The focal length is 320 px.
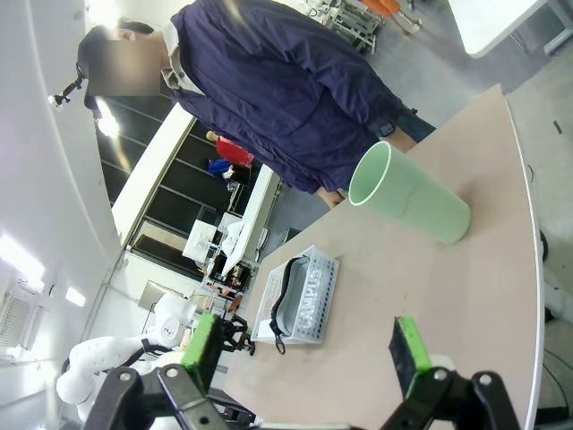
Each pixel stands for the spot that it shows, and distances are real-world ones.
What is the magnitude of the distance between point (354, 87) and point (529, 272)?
512mm

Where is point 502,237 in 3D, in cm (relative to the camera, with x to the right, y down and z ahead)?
(26.5, 1.9, 33.5)

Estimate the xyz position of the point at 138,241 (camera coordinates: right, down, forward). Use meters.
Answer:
(-2.679, 0.341, 5.384)

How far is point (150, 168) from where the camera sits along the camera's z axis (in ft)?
17.426

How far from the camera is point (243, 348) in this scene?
42.64 inches

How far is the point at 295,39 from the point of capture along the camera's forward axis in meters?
0.596

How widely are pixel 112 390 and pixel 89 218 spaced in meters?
4.534

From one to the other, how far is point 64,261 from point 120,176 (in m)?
2.194

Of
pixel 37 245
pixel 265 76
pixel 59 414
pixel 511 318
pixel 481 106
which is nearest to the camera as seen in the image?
pixel 511 318

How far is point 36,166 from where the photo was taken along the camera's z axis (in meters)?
2.204

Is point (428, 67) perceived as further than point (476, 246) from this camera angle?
Yes

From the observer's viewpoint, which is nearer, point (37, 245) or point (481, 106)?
point (481, 106)

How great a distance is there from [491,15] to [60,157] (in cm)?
340.0

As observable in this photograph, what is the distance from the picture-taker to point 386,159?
391 mm

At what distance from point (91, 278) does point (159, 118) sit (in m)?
2.901

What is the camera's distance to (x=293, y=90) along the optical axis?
0.707 metres

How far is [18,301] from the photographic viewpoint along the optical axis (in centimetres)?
224.6

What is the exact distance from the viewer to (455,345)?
0.340 metres

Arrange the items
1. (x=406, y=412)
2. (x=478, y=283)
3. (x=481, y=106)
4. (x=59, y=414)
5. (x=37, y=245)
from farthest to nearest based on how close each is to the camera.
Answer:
(x=59, y=414) → (x=37, y=245) → (x=481, y=106) → (x=478, y=283) → (x=406, y=412)

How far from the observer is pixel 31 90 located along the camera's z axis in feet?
5.863

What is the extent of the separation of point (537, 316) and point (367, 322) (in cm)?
31.4

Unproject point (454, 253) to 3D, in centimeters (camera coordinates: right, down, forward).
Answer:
(23.2, 4.4, 40.6)

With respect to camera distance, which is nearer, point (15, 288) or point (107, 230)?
point (15, 288)
